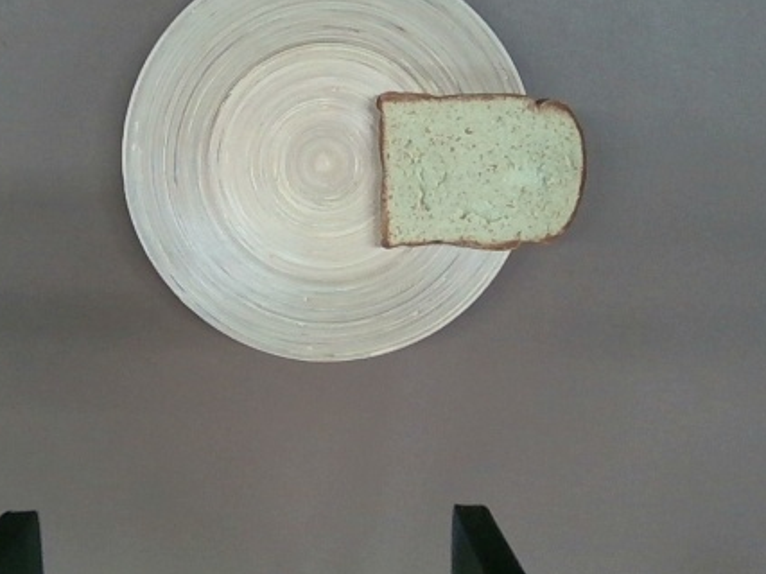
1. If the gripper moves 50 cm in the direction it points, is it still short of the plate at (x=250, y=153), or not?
Nope.
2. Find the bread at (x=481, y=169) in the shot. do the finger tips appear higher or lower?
Lower.
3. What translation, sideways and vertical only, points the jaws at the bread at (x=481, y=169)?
14.3 cm to the right, 9.7 cm up.
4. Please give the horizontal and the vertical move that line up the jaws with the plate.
2.5 cm to the left, 11.0 cm up.
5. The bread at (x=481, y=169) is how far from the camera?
49.6 cm.
